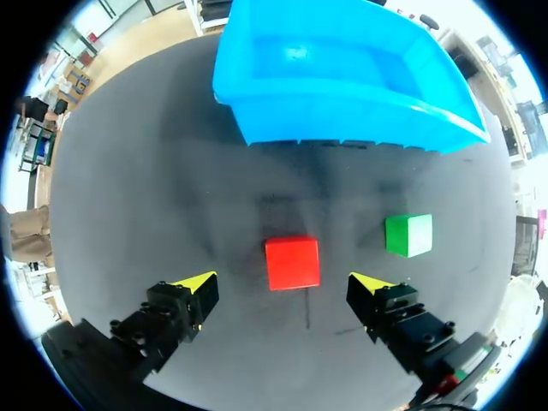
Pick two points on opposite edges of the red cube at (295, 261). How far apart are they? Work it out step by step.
Physical span ~ 2.9 cm
Edges: (267, 264), (317, 260)
Apparent span = sqrt((317 - 267)**2 + (264 - 260)**2) = 50 px
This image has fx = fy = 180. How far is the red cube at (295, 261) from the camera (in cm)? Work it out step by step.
Depth = focal length * physical span / apparent span = 180 * 2.9 / 50 = 10.4 cm
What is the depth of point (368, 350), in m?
0.12
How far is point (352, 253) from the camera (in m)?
0.13
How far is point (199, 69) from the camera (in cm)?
13.1
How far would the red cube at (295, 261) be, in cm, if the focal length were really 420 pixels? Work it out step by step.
Depth = focal length * physical span / apparent span = 420 * 2.9 / 50 = 24.4 cm
